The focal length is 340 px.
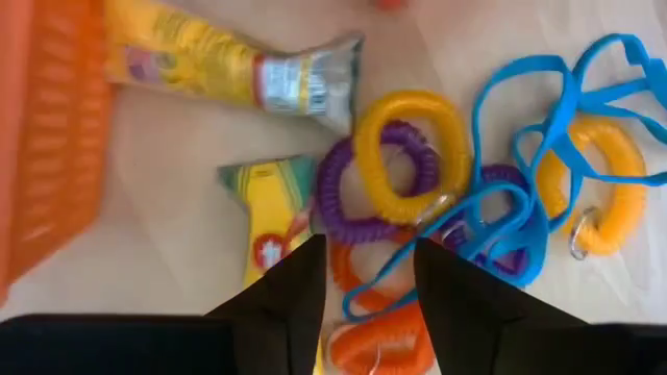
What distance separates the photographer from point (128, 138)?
164 mm

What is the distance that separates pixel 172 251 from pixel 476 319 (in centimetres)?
14.6

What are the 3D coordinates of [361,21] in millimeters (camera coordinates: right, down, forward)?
(11, -75, 148)

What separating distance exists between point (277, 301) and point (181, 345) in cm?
2.8

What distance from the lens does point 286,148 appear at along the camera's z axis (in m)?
0.161

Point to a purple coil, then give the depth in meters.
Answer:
(354, 193), 0.151 meters

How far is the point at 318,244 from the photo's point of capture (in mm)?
98

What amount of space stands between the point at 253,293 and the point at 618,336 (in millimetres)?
57

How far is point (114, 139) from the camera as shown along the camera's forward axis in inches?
6.40

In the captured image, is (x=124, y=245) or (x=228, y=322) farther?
(x=124, y=245)

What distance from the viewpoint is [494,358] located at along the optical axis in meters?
0.061

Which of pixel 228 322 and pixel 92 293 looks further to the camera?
pixel 92 293

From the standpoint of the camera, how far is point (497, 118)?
15.2cm

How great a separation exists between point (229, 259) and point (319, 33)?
0.113m

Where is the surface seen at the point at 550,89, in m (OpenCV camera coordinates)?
(0.098, -0.047, 0.153)

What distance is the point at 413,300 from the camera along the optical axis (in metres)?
0.148

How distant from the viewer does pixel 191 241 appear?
0.165 m

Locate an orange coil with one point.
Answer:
[380, 349]
